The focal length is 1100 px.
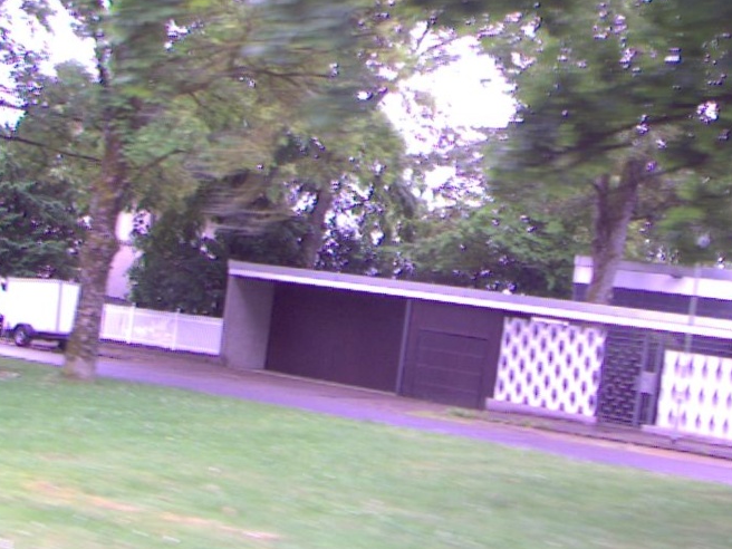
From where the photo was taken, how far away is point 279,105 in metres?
6.82

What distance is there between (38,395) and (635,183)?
11.1 meters

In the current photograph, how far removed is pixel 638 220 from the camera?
34476 millimetres

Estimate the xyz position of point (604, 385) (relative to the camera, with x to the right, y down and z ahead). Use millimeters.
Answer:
(7851, 3449, 35701)

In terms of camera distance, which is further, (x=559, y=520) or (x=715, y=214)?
(x=715, y=214)

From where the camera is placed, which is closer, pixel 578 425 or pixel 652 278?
pixel 578 425

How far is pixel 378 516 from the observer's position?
371 inches

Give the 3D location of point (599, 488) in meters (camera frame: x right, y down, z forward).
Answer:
(2.81, 2.47, 12.97)

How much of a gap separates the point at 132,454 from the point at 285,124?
588 centimetres

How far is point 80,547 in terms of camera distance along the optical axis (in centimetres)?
734

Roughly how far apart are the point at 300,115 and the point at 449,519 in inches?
178

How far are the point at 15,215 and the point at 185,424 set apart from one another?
34.8 meters

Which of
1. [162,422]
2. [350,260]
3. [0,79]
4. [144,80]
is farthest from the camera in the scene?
[350,260]

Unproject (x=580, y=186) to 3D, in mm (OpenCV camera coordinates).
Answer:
(2218, -879, 11359)

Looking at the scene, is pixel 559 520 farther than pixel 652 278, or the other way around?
pixel 652 278

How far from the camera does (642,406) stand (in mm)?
30843

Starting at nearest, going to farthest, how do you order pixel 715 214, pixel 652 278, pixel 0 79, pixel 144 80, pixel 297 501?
pixel 144 80 → pixel 297 501 → pixel 715 214 → pixel 0 79 → pixel 652 278

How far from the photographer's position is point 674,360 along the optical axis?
28.3 metres

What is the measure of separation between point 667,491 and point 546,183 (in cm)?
460

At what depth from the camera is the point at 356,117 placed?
640cm

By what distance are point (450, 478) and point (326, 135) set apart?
708 cm

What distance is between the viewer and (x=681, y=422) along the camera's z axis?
27918mm

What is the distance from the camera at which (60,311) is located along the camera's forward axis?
3595 centimetres
